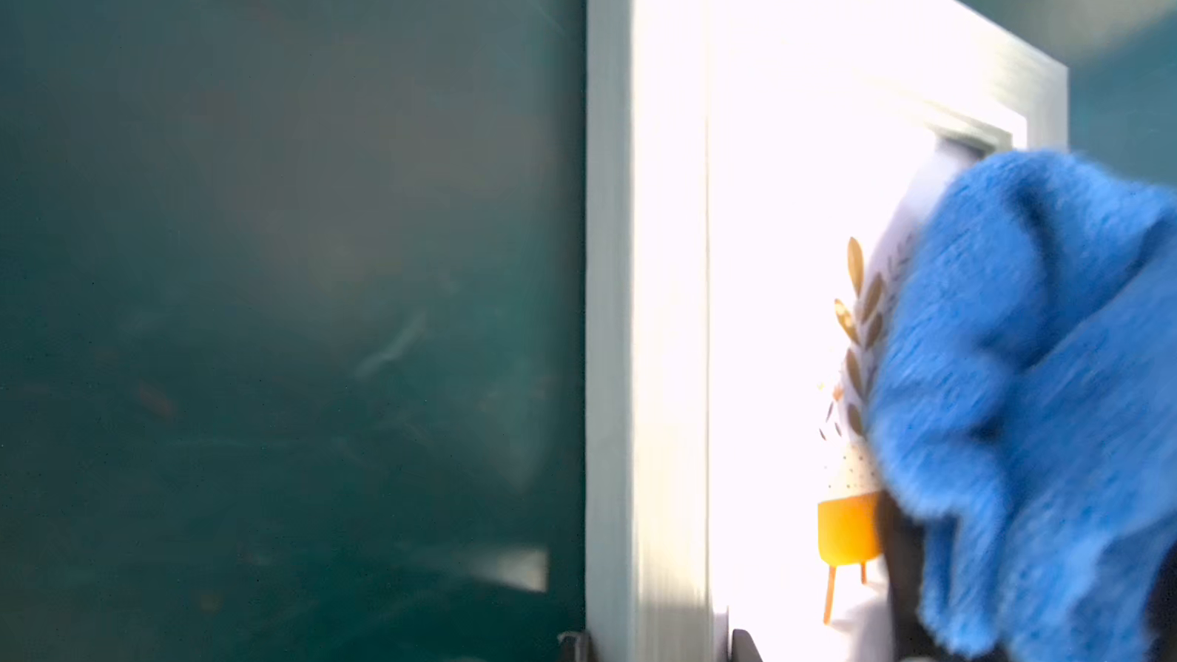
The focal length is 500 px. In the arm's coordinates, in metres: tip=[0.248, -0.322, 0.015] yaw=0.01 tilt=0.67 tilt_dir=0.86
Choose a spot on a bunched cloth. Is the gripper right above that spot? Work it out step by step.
Bunched cloth: pixel (1060, 379)
Spot straight below the gripper: (657, 618)
Offset right in the image ≈ 0.064 m
Offset up in the image ≈ 0.042 m
Image right, in the arm's axes = (cos(yaw), sin(yaw)) = (cos(0.01), sin(0.01)) = (1.000, 0.010)
Image up, in the arm's axes = (-sin(yaw), cos(yaw)) = (-0.010, 1.000)
Move = offset right · image right + offset up · image up = 0.064 · (1.000, 0.010) + 0.042 · (-0.010, 1.000) = (0.064, 0.043) m
Target = tip + move = (0.248, -0.322) + (0.064, 0.043) = (0.312, -0.279) m
Distance to move = √(0.064² + 0.043²) = 0.077 m
Lined up (within 0.02 m)? 0.077 ≥ 0.02, so no
